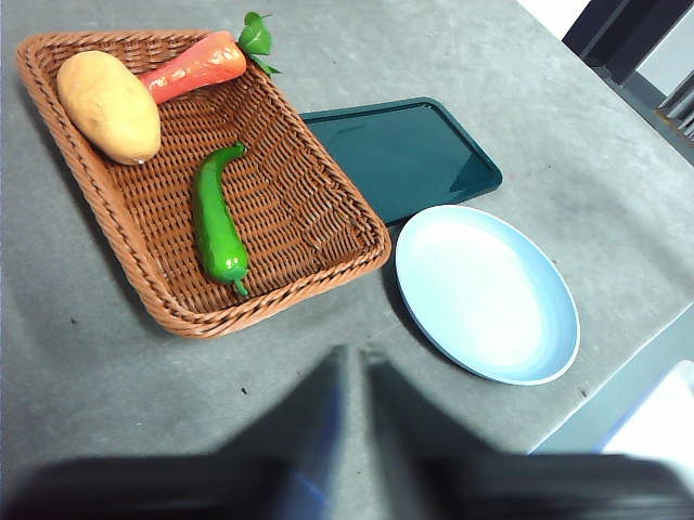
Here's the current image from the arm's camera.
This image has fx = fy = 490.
**Question:** If this photo were flipped top-to-bottom, on which side of centre would the pepper at (x=218, y=222) be: left or right?
**Answer:** Left.

**Question:** Splitting the image with a vertical line between the potato at (x=110, y=106) and the pepper at (x=218, y=222), is the pepper at (x=218, y=222) in the left or right part?
**Answer:** Right.

**Question:** Turn the image upside down: which of the potato at (x=110, y=106) or the pepper at (x=218, y=222) would now appear lower?
**Answer:** The potato.

**Question:** Which side should I shove the potato at (x=110, y=106) from, right or left, so it slides out of the frame across the closer side edge?
**Answer:** Right.

**Question:** In top-left-origin pixel coordinates, would checking whether the y of the pepper at (x=218, y=222) exceeds the y of the potato at (x=110, y=106) return true?
**Answer:** Yes.

